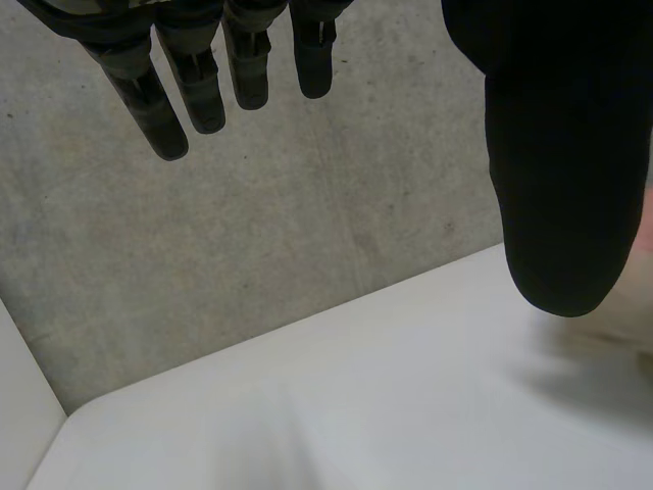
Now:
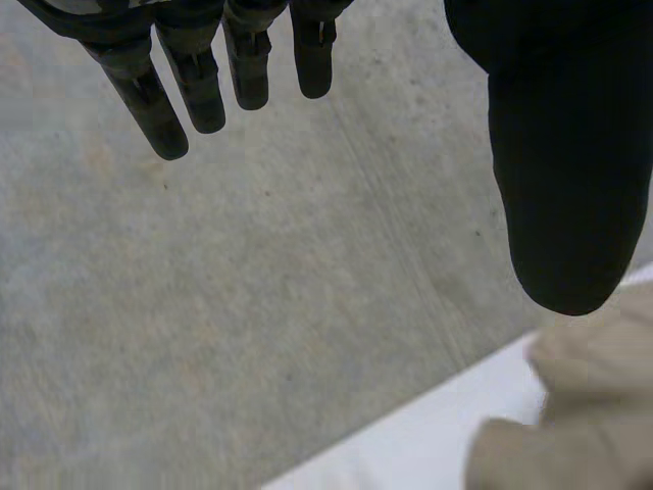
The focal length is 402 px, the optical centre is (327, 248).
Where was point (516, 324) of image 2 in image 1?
[403, 270]
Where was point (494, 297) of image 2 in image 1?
[392, 251]
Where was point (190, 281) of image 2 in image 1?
[182, 214]
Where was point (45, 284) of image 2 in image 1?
[75, 203]
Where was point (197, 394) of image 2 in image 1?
[181, 290]
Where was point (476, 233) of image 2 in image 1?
[390, 206]
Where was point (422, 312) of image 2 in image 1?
[342, 255]
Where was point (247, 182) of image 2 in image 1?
[231, 146]
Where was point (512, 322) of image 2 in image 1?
[401, 269]
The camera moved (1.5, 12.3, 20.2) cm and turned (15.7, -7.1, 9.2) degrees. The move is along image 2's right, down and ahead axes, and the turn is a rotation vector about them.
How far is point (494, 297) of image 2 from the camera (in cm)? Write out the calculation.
Same point in image 1: (392, 251)
Lens distortion: small
Without the rotation = (392, 251) rotated by (-15.7, 7.1, -9.2) degrees = (457, 350)
Parallax in y = 350 − 297 = 53 px
Pixels from centre = 350 − 248 = 102 px
Depth = (focal length × move down − pixels from centre × move ahead) / parallax = (402 × 12.3 − 102 × 20.2) / 53 = (4944.6 − 2060.4) / 53 = 2884.2 / 53 = 54.4 cm
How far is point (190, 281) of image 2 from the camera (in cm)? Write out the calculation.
Same point in image 1: (182, 214)
Lens distortion: small
Without the rotation = (182, 214) rotated by (-15.7, 7.1, -9.2) degrees = (239, 344)
Parallax in y = 344 − 281 = 63 px
Pixels from centre = 344 − 248 = 96 px
Depth = (focal length × move down − pixels from centre × move ahead) / parallax = (402 × 12.3 − 96 × 20.2) / 63 = (4944.6 − 1939.2) / 63 = 3005.4 / 63 = 47.7 cm
